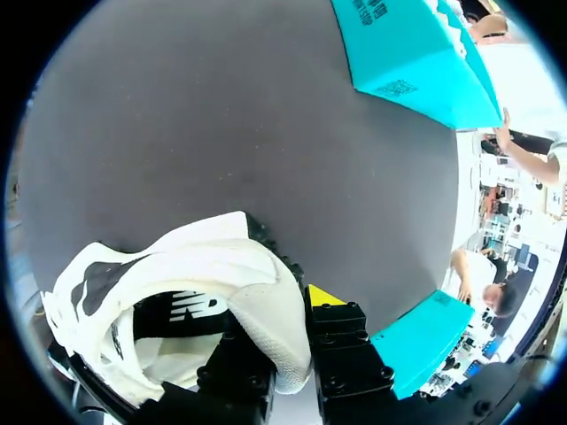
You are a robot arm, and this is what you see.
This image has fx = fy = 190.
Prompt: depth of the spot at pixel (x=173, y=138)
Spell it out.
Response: thirteen centimetres

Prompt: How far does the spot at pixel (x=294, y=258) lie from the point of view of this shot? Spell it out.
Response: twenty centimetres

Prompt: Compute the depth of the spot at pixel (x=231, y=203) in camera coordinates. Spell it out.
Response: seventeen centimetres

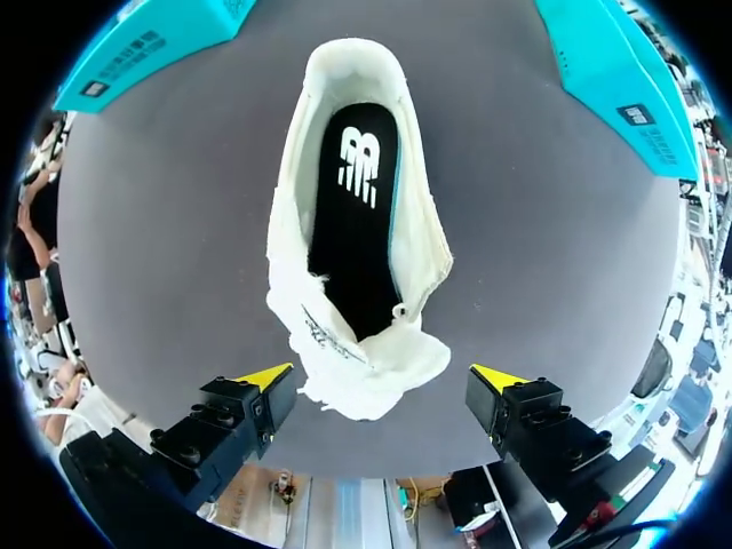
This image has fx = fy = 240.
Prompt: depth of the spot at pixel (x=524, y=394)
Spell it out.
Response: seven centimetres

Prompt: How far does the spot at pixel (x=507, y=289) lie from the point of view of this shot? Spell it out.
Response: twenty-four centimetres

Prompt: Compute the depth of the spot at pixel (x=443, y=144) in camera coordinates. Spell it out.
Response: nineteen centimetres

